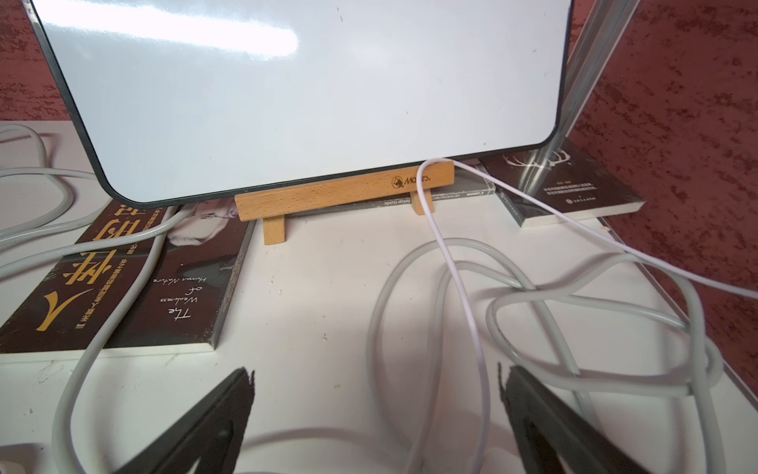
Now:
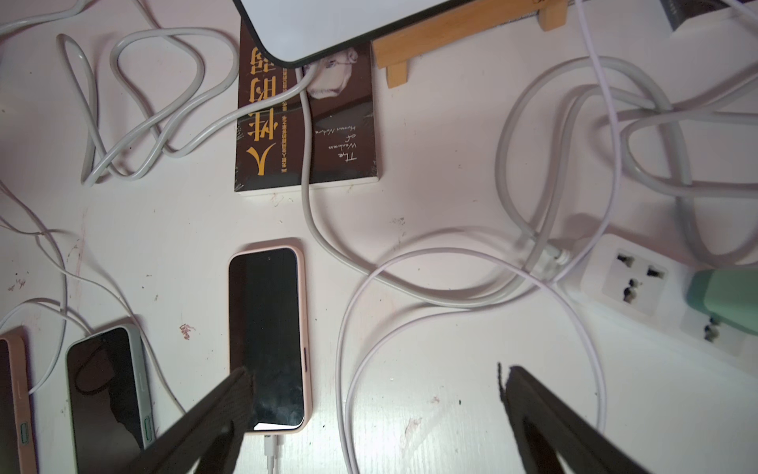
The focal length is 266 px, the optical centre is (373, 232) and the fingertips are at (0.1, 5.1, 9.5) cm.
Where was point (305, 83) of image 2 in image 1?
[164, 227]
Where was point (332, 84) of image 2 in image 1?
[199, 234]
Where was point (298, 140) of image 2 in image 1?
[122, 288]
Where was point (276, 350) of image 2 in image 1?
out of view
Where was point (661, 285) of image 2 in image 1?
out of view
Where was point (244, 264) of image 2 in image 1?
out of view
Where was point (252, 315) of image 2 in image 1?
out of view
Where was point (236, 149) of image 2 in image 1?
[32, 293]
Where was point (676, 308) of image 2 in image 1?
out of view
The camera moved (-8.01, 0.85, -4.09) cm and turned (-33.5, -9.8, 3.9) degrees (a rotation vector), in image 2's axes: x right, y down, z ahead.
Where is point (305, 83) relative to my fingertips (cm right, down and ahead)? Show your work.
Same point in image 1: (164, 227)
Lens distortion: small
Corrected for the turn = (164, 227) rotated by (33.5, 9.8, -3.9) degrees = (196, 76)
Shift in x = 196 - 305 = -109 px
Pixels from centre = 196 - 373 = -177 px
Depth = (focal length * move right - pixels from centre * move ahead) / shift = (266 * (-8.01) - (-177) * (-4.09)) / (-109) = (-2130.66 - 723.93) / (-109) = -2854.59 / (-109) = 26.2 cm
Right of the camera ~ -6.7 cm
Down from the camera ~ -13.8 cm
Offset = (right, down, depth) - fingertips = (-6.7, -13.8, 26.2) - (0.1, 5.1, 9.5) = (-6.8, -18.9, 16.7) cm
Is that point where the fingertips would close? no
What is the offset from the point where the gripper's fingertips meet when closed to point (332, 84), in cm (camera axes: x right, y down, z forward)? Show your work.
Same point in image 1: (199, 234)
Lens distortion: small
Corrected for the turn = (199, 234) rotated by (33.5, 9.8, -3.9) degrees = (231, 80)
Shift in x = 231 - 332 = -101 px
Pixels from centre = 231 - 373 = -142 px
Depth = (focal length * move right - pixels from centre * move ahead) / shift = (266 * (-8.01) - (-142) * (-4.09)) / (-101) = (-2130.66 - 580.78) / (-101) = -2711.44 / (-101) = 26.8 cm
Right of the camera ~ -4.2 cm
Down from the camera ~ -13.9 cm
Offset = (right, down, depth) - fingertips = (-4.2, -13.9, 26.8) - (0.1, 5.1, 9.5) = (-4.3, -19.0, 17.3) cm
Is that point where the fingertips would close? no
